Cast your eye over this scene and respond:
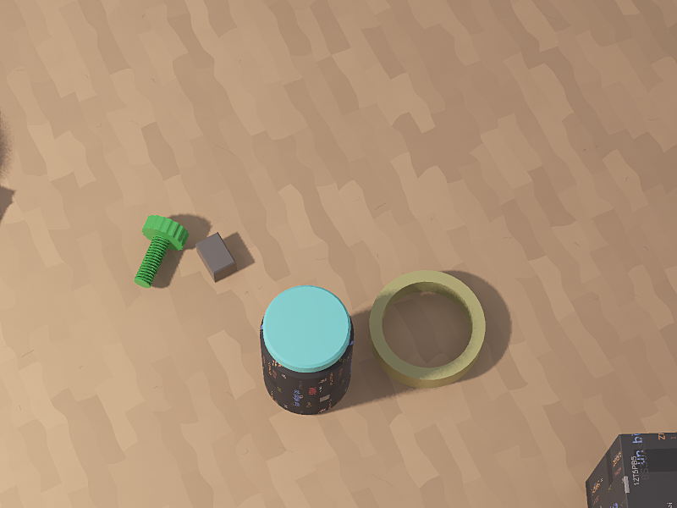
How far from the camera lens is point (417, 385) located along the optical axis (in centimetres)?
128.5

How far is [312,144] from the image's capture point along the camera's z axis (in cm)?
137.3

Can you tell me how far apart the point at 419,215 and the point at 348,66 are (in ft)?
0.52

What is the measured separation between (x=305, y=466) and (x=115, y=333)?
198mm

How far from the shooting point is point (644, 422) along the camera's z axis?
128.3 cm

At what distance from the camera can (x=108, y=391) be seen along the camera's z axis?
1285mm

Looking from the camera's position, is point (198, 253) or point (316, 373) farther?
point (198, 253)

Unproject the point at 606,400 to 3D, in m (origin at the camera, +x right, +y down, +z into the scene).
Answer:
(0.224, 0.123, 1.289)

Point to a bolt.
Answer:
[161,241]

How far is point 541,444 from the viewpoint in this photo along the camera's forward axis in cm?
127.4

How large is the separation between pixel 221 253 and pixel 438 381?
0.21 m

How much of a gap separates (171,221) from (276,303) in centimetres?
16.5

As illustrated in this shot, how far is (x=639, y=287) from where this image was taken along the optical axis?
4.354ft

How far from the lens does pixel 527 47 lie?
1.41 m

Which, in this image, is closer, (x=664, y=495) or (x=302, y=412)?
(x=664, y=495)

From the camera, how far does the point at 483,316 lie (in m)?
1.29

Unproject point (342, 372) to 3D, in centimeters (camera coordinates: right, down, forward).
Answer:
(0.3, 9.2, 120.7)

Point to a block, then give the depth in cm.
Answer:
[216, 256], 130.7 cm

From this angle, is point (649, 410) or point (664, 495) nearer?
point (664, 495)
